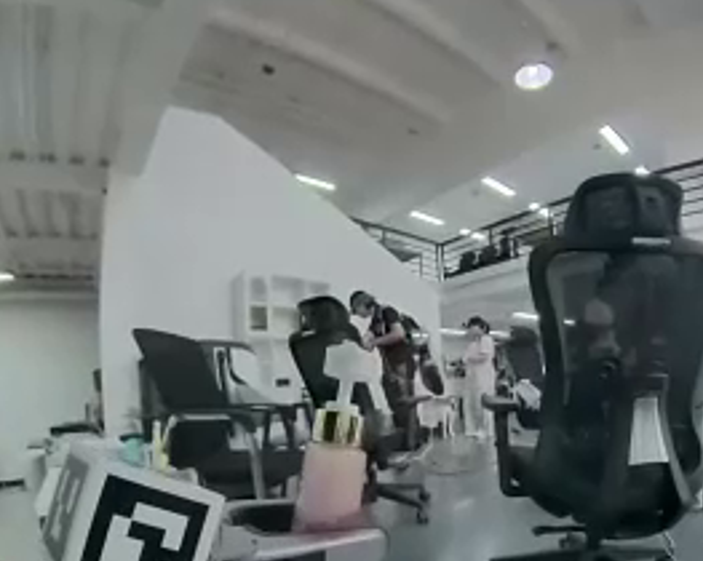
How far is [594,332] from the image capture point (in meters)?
0.84

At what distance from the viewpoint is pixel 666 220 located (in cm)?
83.6

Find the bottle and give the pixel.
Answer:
(332, 484)

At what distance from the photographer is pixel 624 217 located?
2.871 ft

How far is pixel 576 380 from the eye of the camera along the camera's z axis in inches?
33.04
